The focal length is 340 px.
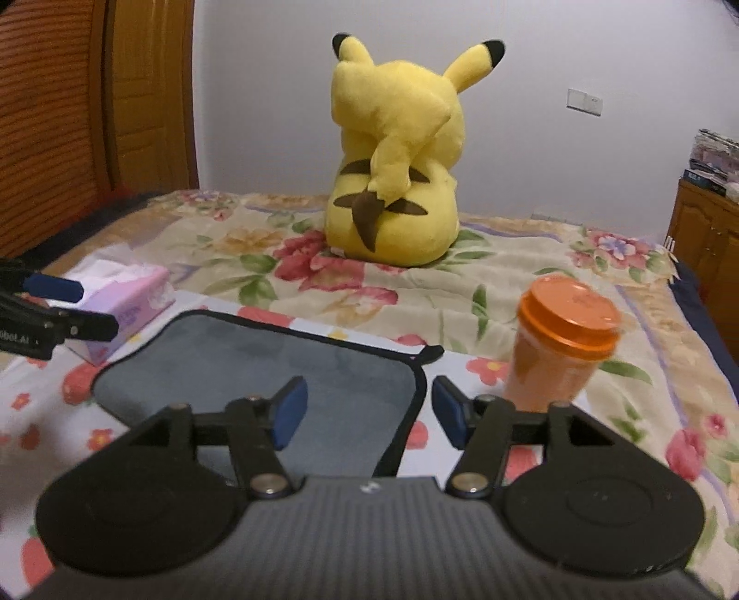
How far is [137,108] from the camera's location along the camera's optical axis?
1.150 metres

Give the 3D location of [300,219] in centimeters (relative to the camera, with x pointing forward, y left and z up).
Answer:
(75.3, 16.3, 19.5)

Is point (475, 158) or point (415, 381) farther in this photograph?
point (475, 158)

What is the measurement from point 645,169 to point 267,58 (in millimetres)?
1879

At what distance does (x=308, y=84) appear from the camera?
1.345 metres

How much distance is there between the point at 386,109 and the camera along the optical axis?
43.6 centimetres

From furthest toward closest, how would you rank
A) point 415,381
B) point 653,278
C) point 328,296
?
point 653,278 → point 328,296 → point 415,381

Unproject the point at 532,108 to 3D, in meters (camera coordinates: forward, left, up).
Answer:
(1.166, -0.689, 0.843)

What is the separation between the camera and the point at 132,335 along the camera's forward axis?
0.349m

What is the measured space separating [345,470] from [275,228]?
1.984 feet

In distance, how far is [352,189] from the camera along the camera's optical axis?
0.535 metres

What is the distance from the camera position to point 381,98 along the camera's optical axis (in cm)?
43.3

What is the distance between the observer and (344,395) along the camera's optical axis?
0.954ft

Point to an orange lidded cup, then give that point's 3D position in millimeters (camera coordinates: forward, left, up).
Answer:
[559, 337], at (193, -120, -21)

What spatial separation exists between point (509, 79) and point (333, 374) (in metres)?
1.445

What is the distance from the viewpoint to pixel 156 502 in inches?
1.72

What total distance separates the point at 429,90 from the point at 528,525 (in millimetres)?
557

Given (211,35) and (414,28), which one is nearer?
(414,28)
